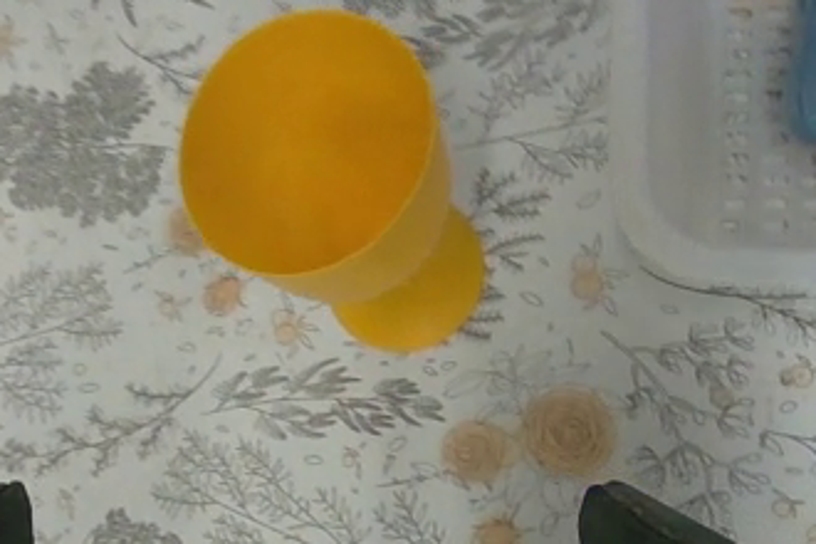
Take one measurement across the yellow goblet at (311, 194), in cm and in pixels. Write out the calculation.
Real span ≈ 8.0 cm
Edges: (198, 229), (446, 153)
Span in pixels = sqrt((446 - 198)^2 + (229 - 153)^2) = 259 px
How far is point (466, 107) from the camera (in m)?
0.454
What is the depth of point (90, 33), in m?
0.519
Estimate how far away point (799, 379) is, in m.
0.397
